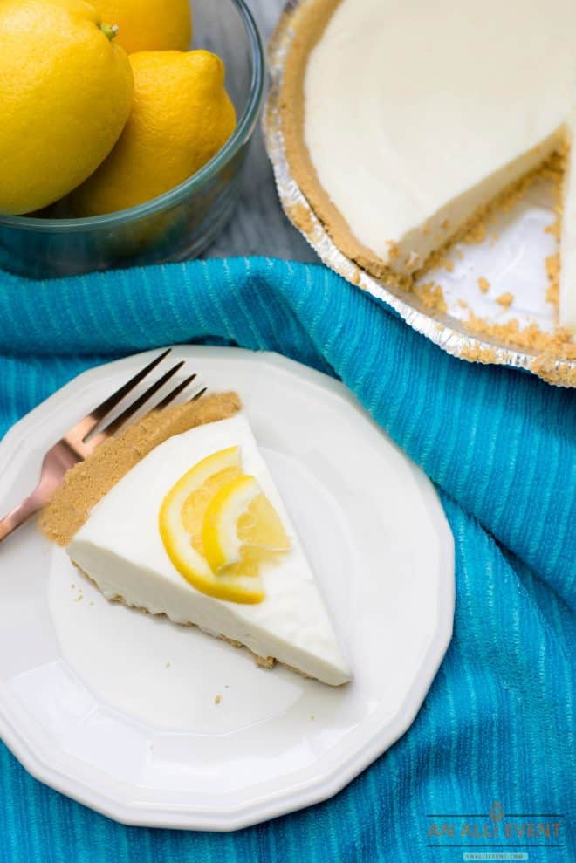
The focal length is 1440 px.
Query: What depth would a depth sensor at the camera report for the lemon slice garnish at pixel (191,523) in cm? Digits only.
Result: 47.2
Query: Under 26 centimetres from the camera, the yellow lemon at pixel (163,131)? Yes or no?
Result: No
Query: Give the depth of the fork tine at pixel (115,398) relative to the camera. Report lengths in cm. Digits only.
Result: 50.4
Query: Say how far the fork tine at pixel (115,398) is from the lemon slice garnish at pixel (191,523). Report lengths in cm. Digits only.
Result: 6.0
